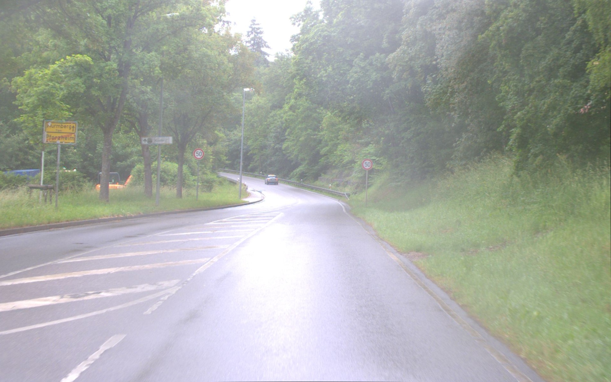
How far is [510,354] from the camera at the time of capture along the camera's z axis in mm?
9423

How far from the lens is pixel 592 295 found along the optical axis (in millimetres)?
14113

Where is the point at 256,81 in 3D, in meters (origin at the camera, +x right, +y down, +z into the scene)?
(-2.82, -6.21, 64.65)

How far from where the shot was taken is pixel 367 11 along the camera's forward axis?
2543 inches

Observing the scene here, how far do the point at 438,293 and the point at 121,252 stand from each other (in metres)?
7.27

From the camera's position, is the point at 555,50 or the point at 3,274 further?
the point at 555,50

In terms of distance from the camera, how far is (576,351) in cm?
918

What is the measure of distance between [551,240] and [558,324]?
10137 millimetres

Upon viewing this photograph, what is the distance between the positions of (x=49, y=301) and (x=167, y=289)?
179cm

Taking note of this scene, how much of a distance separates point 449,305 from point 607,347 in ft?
11.1

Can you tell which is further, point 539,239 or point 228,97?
point 228,97

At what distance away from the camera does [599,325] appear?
10997 millimetres

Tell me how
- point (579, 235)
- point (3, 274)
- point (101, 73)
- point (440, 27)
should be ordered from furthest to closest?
point (101, 73) > point (440, 27) > point (579, 235) > point (3, 274)

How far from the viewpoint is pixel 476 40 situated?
3506cm

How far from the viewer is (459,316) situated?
11.9m

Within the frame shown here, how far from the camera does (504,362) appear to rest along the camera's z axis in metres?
9.01

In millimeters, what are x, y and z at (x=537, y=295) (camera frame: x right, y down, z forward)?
(2893, 1336, 13479)

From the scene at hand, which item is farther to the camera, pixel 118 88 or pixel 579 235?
pixel 118 88

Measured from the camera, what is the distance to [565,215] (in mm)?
23590

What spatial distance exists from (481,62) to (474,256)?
58.9ft

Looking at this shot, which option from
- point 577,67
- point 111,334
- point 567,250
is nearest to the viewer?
point 111,334

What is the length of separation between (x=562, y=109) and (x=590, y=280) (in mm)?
12564

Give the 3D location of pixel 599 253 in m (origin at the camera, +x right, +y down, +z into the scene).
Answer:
(4.60, 1.03, 16.94)
